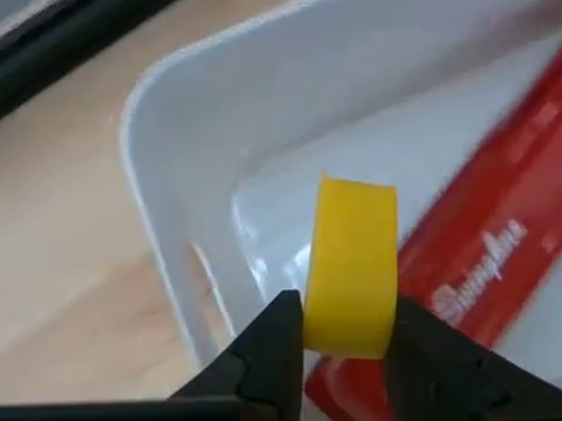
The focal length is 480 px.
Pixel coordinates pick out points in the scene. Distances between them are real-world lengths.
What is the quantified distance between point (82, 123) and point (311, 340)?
17.5cm

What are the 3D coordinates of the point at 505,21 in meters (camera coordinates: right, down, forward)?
(0.080, -0.068, 0.169)

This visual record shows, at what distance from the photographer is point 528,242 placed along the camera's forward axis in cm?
12.8

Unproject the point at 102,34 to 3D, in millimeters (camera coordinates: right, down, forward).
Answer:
(-81, -80, 226)

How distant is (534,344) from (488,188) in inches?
3.08

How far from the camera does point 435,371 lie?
0.223 ft

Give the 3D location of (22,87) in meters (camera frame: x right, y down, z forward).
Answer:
(-0.117, -0.056, 0.225)

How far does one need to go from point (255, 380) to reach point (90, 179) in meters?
0.174

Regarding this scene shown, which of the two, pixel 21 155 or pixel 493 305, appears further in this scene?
pixel 21 155

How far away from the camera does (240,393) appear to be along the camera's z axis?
6.1cm

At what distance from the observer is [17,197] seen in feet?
0.715

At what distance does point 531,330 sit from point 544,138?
0.079 metres

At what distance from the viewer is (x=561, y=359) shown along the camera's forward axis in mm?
170

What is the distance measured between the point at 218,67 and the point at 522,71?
0.433 ft

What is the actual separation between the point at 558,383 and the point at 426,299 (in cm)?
8.6

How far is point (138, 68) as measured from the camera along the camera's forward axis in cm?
22.4

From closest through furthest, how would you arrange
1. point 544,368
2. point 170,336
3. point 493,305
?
point 493,305, point 544,368, point 170,336

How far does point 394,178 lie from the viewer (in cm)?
19.3

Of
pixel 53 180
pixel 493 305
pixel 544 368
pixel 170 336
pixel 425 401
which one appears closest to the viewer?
pixel 425 401

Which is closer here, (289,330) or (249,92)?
(289,330)

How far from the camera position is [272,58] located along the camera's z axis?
14.0cm

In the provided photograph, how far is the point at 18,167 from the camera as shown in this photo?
221 millimetres

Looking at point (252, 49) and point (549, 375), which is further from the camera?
point (549, 375)
